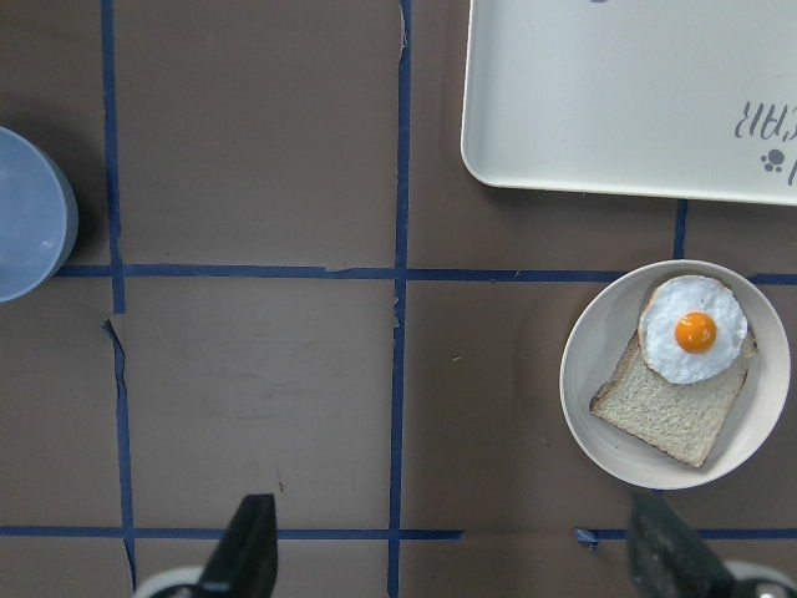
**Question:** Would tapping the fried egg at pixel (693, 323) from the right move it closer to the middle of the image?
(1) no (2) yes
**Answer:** 2

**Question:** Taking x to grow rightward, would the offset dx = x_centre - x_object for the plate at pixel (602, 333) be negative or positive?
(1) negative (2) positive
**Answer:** 1

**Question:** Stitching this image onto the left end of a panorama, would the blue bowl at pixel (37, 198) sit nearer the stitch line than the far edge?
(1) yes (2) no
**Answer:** 2

